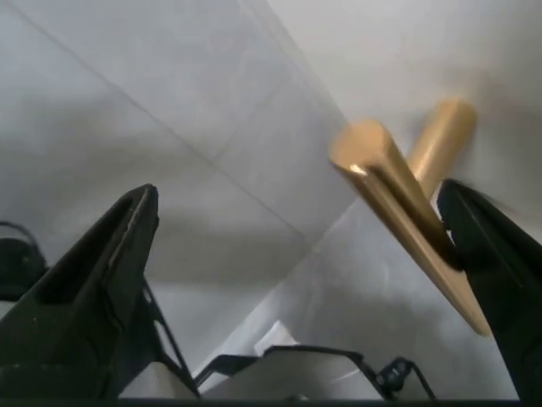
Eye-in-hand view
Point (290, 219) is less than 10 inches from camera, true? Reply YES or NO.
NO
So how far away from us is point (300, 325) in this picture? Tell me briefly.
Relative to the camera, point (300, 325) sits at a depth of 33.5 inches.
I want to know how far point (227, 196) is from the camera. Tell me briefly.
Point (227, 196) sits 25.8 inches from the camera.
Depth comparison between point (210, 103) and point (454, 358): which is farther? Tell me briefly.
Between point (210, 103) and point (454, 358), the one lying at greater depth is point (454, 358).
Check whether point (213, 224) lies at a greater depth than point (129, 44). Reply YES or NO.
YES
